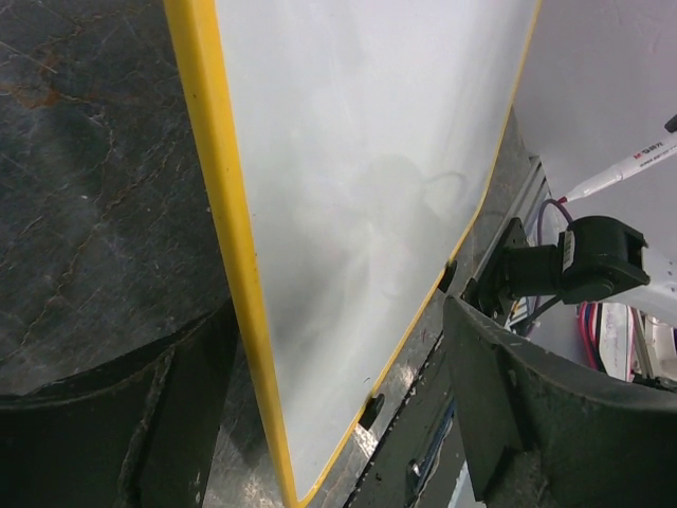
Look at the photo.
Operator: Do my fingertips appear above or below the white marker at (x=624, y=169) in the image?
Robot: Below
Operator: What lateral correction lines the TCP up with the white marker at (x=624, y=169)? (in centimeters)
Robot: Right by 15.4 cm
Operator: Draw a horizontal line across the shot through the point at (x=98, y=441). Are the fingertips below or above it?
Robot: Above
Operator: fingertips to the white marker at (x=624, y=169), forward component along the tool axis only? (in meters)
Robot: 0.096 m
